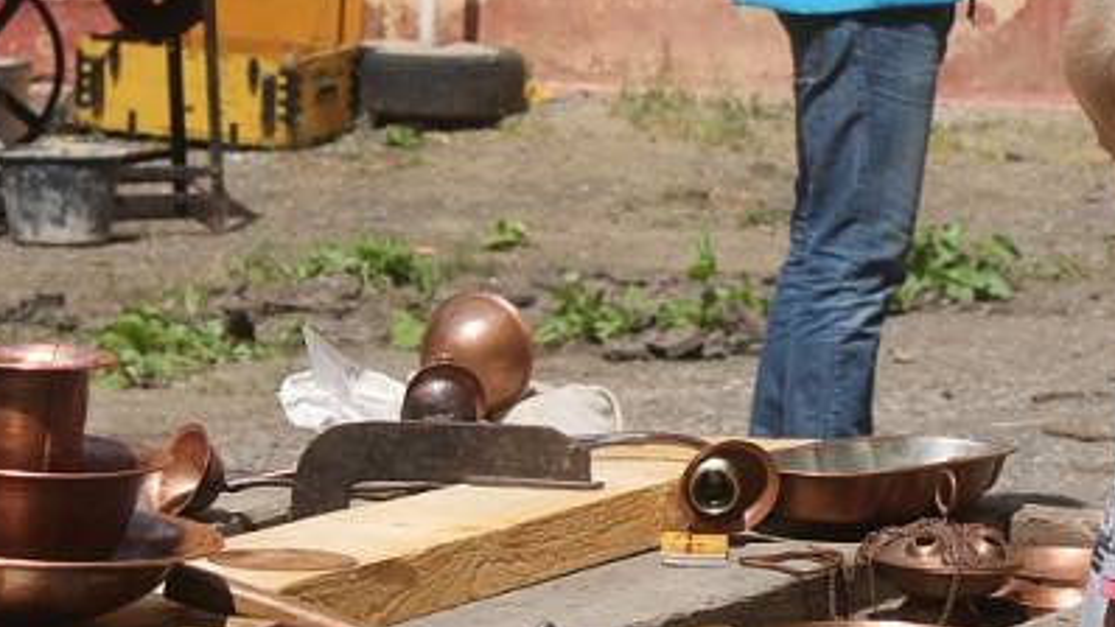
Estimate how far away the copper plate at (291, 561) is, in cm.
585.4
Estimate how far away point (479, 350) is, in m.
7.736
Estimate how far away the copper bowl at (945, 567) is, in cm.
646.6
